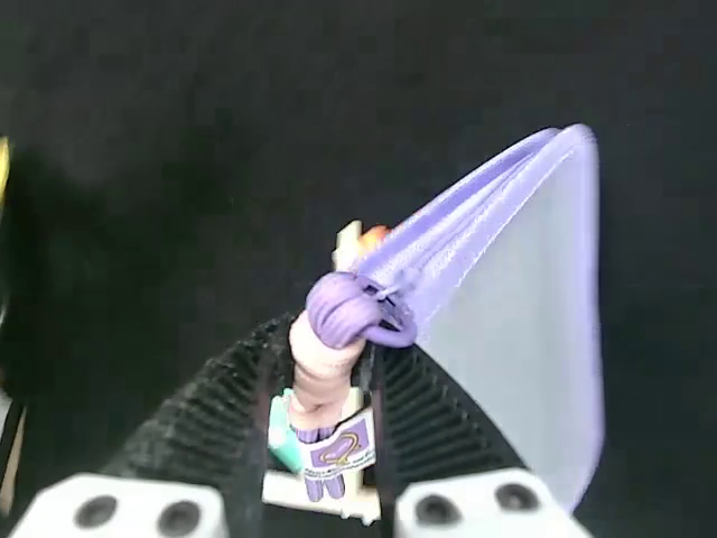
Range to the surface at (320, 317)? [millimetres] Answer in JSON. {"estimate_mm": 113}
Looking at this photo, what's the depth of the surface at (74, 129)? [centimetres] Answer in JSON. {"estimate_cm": 25.4}
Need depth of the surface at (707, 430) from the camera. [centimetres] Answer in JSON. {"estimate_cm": 28.6}
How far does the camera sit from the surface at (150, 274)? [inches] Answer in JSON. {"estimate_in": 10.4}
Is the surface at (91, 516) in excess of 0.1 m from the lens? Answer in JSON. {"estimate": false}
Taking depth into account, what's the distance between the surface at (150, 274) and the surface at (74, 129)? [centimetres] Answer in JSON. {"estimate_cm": 8.0}
